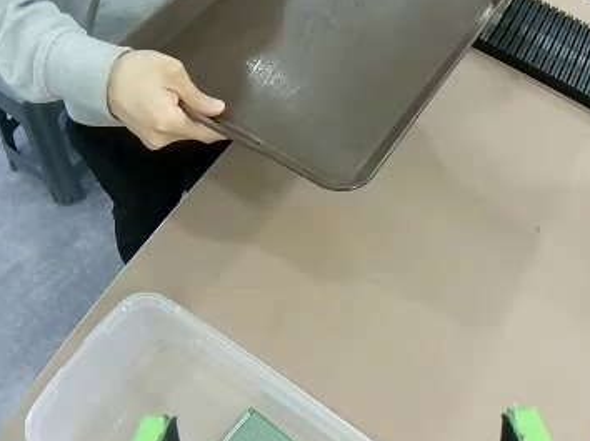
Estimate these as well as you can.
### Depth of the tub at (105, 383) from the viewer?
approx. 60.3 cm

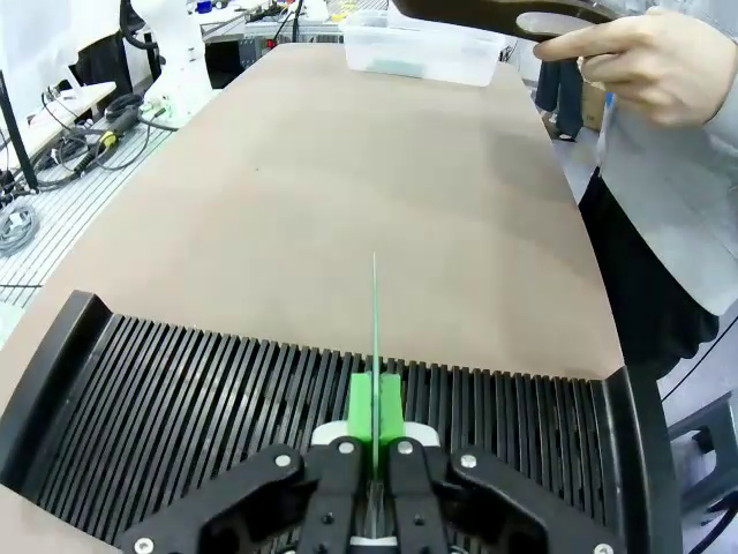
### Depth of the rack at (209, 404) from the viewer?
approx. 26.5 cm

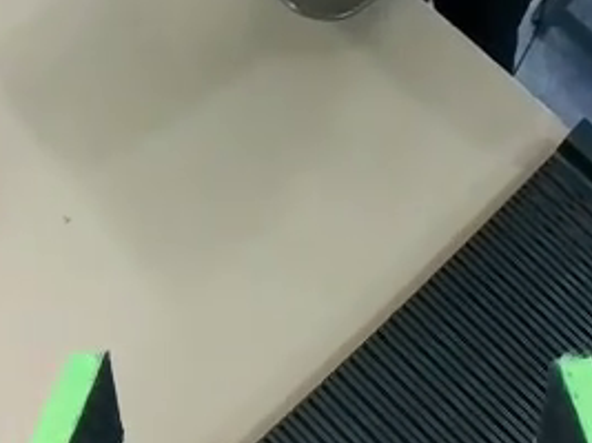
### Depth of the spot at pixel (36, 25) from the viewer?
approx. 78.0 cm

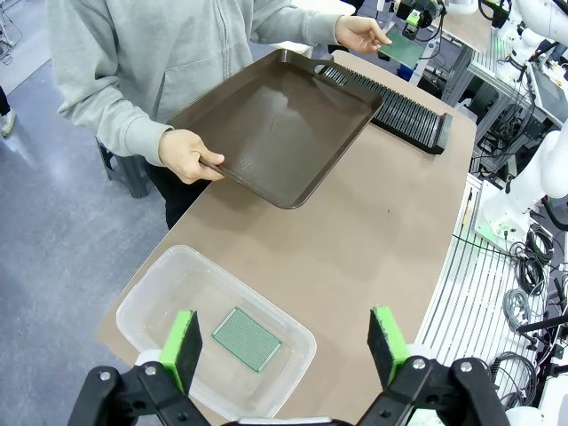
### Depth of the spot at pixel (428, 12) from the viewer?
approx. 59.2 cm

